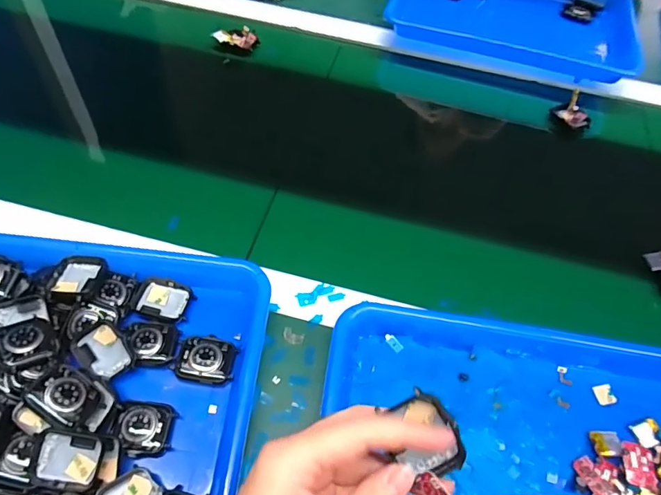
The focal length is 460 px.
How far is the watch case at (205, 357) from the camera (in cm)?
35.9
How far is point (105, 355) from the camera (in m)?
0.339
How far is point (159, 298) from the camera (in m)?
0.381
